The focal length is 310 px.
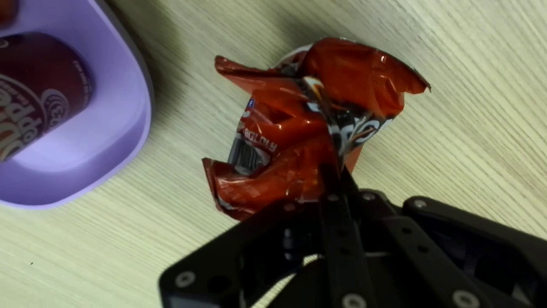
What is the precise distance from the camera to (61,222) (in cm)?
28.5

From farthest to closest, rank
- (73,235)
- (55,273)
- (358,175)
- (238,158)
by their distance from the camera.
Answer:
(55,273) → (73,235) → (358,175) → (238,158)

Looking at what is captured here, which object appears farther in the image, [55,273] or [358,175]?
[55,273]

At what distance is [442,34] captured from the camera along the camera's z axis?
0.614 ft

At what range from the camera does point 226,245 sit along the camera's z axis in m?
0.098

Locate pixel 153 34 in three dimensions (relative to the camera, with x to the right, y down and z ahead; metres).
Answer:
(-0.078, -0.074, 0.198)

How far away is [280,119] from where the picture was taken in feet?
0.500

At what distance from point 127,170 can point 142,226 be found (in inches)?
2.39

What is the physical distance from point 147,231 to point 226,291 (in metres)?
0.231

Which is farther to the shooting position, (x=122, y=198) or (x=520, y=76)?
(x=122, y=198)

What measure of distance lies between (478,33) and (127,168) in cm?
26.2

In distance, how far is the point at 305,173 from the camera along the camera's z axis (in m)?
0.150

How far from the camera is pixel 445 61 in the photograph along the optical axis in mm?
195

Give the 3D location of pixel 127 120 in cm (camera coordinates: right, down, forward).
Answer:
(-10.8, -2.1, 22.6)

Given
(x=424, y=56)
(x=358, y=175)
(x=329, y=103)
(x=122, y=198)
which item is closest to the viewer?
(x=329, y=103)

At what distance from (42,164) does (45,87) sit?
0.112 m

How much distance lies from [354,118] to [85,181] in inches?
7.95

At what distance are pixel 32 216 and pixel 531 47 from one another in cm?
40.6

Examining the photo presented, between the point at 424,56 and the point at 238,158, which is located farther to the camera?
the point at 424,56

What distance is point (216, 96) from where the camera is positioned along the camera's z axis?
216mm

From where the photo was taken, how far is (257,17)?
0.621 feet

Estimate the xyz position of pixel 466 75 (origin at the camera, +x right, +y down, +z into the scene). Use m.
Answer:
(0.121, -0.048, 0.198)

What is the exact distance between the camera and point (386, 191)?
0.806ft
